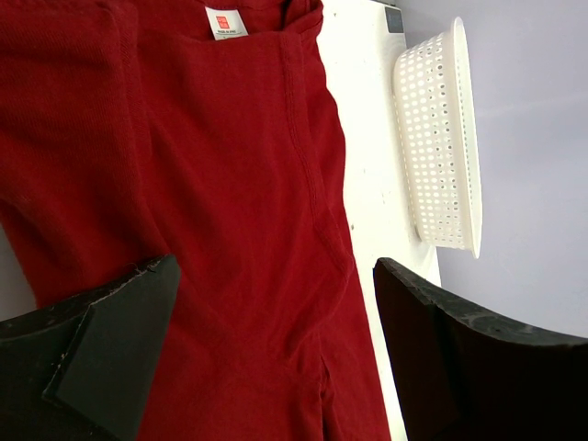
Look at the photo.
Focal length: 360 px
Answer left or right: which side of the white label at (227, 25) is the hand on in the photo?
right

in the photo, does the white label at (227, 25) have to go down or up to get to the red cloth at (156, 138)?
down

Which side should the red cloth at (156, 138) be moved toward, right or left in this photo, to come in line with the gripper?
right

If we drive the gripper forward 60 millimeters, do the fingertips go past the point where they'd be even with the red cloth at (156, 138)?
yes

